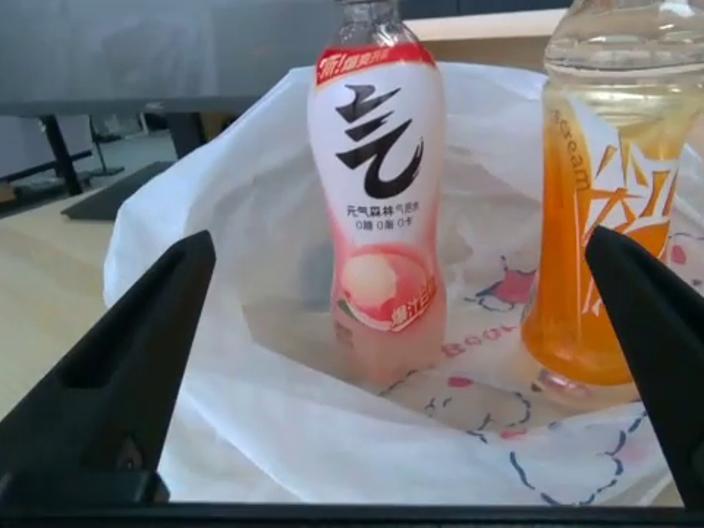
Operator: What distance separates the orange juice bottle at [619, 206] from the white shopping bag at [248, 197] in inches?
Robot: About 7.6 inches
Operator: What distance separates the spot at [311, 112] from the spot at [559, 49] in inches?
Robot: About 4.2 inches
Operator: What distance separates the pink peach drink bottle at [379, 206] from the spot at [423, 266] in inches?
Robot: About 1.7 inches
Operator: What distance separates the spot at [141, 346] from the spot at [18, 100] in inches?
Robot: About 25.9 inches
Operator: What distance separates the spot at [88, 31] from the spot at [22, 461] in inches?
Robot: About 24.0 inches
